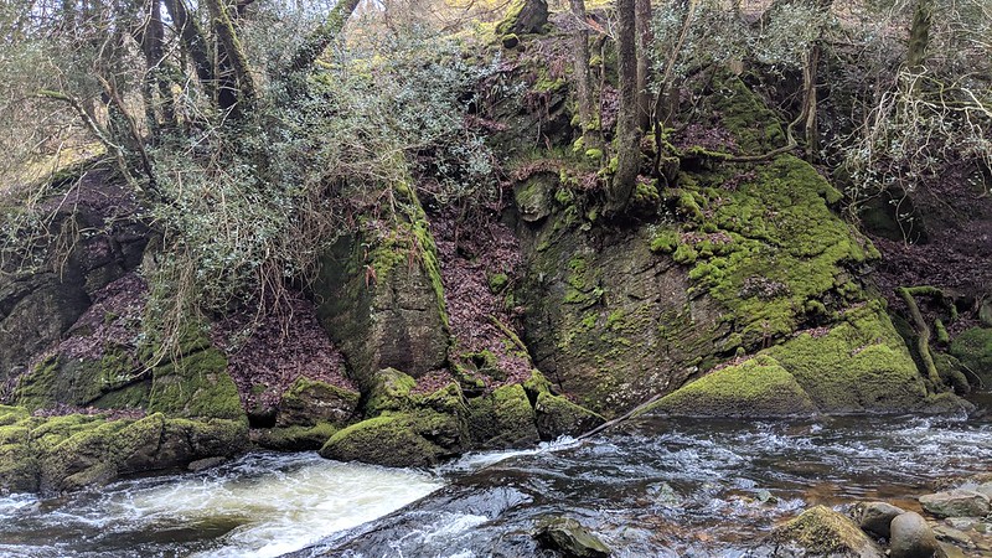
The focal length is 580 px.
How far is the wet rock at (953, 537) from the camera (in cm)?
482.6
